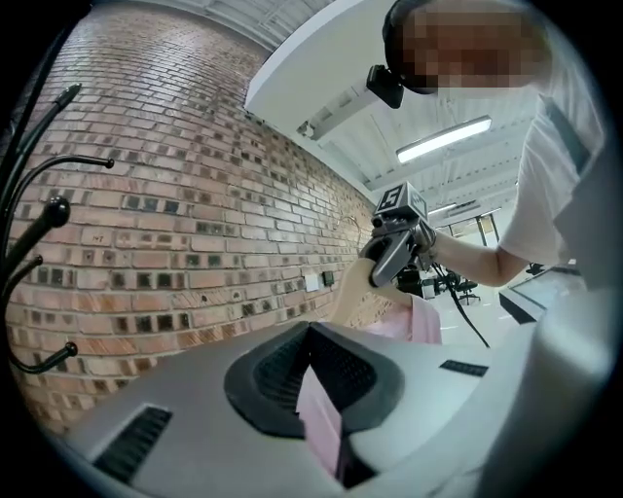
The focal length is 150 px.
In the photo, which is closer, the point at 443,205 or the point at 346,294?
the point at 346,294

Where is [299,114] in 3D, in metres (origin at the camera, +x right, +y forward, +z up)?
(-0.085, 0.854, 0.976)

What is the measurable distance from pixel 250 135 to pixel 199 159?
0.400m

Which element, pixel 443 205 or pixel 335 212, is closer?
pixel 335 212

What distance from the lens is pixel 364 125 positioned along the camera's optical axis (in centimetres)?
137.8

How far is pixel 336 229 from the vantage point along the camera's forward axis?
120.0 centimetres

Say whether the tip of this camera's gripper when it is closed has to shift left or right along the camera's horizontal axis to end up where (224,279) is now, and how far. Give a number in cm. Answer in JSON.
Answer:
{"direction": "left", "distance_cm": 33.0}

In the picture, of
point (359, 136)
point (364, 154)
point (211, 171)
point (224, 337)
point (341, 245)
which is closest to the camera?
point (224, 337)

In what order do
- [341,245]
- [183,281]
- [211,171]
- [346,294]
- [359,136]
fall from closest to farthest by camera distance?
[346,294], [183,281], [211,171], [341,245], [359,136]

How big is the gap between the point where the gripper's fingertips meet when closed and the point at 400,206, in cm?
21.5

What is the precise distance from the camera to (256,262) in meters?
0.613

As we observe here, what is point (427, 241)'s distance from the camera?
0.701 ft

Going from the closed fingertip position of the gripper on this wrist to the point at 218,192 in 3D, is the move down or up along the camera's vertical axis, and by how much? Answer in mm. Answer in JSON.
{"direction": "up", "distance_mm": 288}

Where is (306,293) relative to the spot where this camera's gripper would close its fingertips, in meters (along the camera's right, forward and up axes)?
(-0.035, 0.674, -0.200)

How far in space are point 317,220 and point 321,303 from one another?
0.566 m

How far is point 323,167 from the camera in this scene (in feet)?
4.335

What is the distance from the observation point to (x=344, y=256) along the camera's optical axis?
3.895 feet

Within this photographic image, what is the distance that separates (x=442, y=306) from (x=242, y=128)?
15.648ft

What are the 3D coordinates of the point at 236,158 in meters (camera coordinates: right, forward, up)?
(-0.381, 0.633, 0.456)

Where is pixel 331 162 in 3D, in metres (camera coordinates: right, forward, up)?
(0.230, 1.508, 0.951)

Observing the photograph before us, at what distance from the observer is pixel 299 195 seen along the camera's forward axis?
941mm

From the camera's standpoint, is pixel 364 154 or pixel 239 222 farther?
pixel 364 154

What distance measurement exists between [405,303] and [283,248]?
60.5 cm

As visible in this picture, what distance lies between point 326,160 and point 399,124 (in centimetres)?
108.5

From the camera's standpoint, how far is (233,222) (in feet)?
1.870

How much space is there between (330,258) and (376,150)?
6.067 feet

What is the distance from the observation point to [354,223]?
1537 mm
